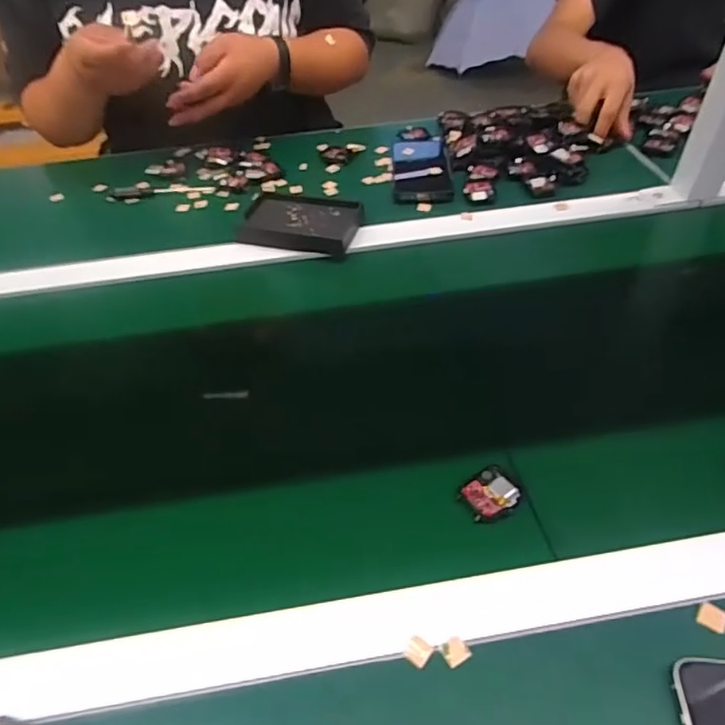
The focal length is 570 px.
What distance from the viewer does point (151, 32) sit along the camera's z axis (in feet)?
2.69

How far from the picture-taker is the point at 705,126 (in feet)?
2.22

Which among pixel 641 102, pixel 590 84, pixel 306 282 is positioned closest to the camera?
pixel 306 282

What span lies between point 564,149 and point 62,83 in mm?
696

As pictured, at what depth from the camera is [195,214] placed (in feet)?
2.44

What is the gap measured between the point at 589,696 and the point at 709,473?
20.4 cm

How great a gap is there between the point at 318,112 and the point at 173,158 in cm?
35.2

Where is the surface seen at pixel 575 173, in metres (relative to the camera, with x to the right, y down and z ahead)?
(0.275, -0.244, 0.751)

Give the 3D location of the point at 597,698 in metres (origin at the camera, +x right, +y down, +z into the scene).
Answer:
(0.149, 0.214, 0.359)

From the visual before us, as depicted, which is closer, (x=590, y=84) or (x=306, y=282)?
(x=306, y=282)

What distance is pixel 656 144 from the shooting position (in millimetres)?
839

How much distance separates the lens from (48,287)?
2.054ft

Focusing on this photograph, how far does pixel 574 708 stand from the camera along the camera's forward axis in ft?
1.18

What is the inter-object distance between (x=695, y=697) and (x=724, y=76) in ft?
2.06

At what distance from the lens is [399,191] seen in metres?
0.76

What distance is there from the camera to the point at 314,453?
2.801ft

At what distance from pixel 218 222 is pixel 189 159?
16.6 cm

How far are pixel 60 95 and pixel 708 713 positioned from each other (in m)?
0.99

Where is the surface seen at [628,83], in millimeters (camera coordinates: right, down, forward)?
(372, -391, 821)

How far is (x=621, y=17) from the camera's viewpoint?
3.637 feet

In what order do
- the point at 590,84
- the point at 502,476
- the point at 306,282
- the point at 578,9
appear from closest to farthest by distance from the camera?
the point at 502,476, the point at 306,282, the point at 590,84, the point at 578,9

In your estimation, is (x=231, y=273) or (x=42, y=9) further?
(x=42, y=9)
